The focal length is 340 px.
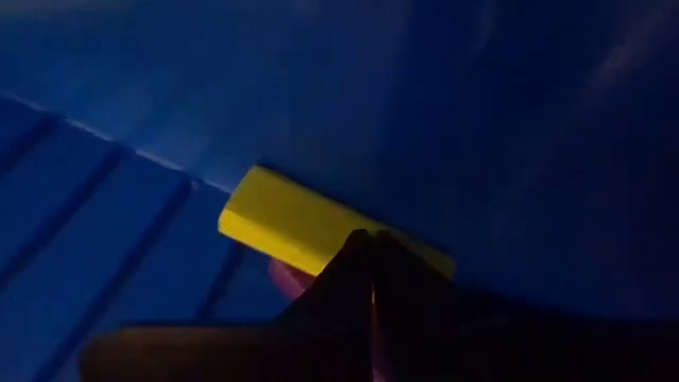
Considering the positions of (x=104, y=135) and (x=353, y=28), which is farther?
(x=104, y=135)

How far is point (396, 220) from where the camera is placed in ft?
0.41

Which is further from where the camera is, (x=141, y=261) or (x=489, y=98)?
(x=141, y=261)

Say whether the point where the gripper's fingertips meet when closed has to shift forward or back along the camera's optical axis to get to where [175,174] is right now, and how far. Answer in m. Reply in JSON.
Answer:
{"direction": "forward", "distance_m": 0.028}

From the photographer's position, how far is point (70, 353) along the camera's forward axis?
0.10m

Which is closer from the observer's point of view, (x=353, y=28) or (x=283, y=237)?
(x=353, y=28)

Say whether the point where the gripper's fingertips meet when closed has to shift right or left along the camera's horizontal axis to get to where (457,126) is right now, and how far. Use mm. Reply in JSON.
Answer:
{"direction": "right", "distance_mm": 23}

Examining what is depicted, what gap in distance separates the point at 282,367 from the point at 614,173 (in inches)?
4.00

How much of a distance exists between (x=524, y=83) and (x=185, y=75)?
10.0cm

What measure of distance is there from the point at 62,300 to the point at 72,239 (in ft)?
0.07

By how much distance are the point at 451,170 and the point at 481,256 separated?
39mm

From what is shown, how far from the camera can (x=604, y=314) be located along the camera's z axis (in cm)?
12.6

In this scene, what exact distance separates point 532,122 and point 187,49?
0.10 meters

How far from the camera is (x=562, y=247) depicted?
11.3cm

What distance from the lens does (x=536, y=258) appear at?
0.12 metres

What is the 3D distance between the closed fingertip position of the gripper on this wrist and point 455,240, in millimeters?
34

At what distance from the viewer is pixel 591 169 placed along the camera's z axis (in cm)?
9.4

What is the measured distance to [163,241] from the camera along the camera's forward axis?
124 mm

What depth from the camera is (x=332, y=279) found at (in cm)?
7.3

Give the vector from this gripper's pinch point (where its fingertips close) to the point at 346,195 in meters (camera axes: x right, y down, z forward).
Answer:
(-0.008, -0.017, 0.015)

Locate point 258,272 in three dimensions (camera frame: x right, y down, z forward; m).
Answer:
(-0.030, 0.029, 0.125)

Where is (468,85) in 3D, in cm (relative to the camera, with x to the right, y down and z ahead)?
(3.3, -2.8, 8.9)

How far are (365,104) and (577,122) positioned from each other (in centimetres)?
5.5

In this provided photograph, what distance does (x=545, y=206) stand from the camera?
0.10m

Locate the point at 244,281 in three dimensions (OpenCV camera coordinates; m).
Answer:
(-0.034, 0.032, 0.123)
